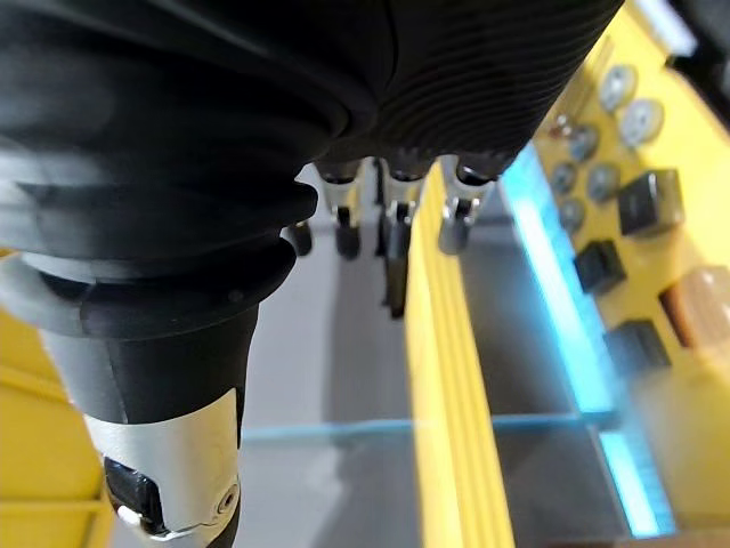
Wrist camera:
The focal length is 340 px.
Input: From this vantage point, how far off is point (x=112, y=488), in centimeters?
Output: 8.1
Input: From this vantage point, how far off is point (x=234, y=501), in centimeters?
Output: 10.3
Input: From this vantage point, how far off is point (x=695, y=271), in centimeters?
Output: 56.1
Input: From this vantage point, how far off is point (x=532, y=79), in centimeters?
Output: 6.4
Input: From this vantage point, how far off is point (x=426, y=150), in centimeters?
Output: 8.0
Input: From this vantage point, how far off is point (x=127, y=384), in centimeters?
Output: 6.2
